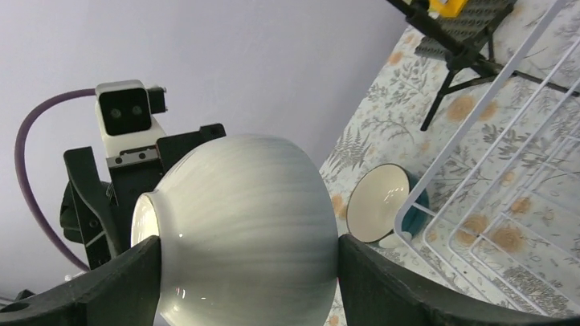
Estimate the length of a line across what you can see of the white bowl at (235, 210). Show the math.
Actual span ≈ 7.3 cm
Edges: (162, 284), (332, 212)
Span in pixels = √((332 - 162)² + (284 - 212)²) = 185 px
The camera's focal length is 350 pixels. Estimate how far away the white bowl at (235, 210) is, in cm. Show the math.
Distance = focal length · actual span / span in pixels = 350 · 7.3 / 185 = 13.8 cm
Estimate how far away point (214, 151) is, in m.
0.15
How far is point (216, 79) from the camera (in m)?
0.68
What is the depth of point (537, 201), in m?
0.35
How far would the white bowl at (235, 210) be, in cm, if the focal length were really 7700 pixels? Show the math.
Distance = focal length · actual span / span in pixels = 7700 · 7.3 / 185 = 303.8 cm
